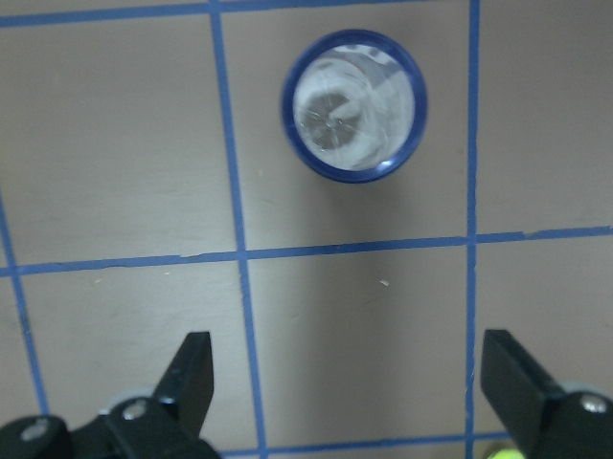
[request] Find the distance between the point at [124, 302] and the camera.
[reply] The camera is 47.5 cm from the point at [124, 302].
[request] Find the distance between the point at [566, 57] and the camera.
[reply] The camera is 42.9 cm from the point at [566, 57].
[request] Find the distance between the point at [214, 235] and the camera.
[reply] The camera is 46.1 cm from the point at [214, 235].
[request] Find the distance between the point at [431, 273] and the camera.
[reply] The camera is 47.4 cm from the point at [431, 273].
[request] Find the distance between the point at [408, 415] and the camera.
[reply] The camera is 51.0 cm from the point at [408, 415].
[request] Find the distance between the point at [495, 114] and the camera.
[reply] The camera is 44.0 cm from the point at [495, 114].
